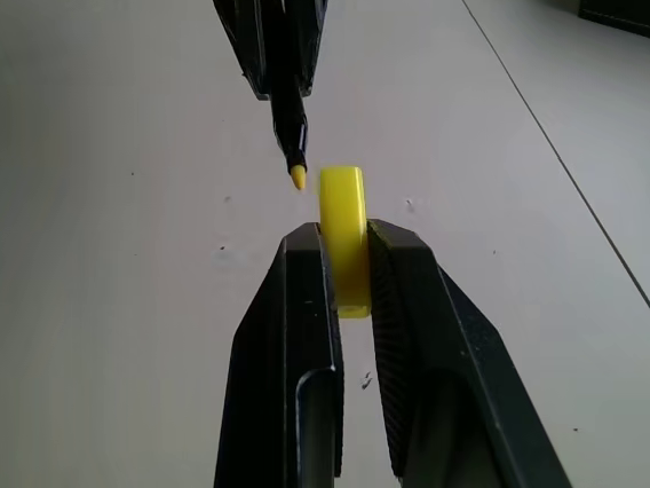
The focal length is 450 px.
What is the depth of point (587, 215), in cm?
25.8
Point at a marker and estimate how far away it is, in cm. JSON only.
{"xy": [287, 109], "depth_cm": 11.7}
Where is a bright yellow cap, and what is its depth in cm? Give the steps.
Pixel: (343, 223)
Edge pixels: (339, 166), (349, 318)
Size in pixels = sqrt((349 - 339)**2 + (318 - 166)**2) = 152 px
Real size ~ 3.3 cm
Depth = focal length * real size / size in pixels = 450 * 3.3 / 152 = 9.8 cm
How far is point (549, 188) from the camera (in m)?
0.27
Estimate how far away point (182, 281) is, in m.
0.21
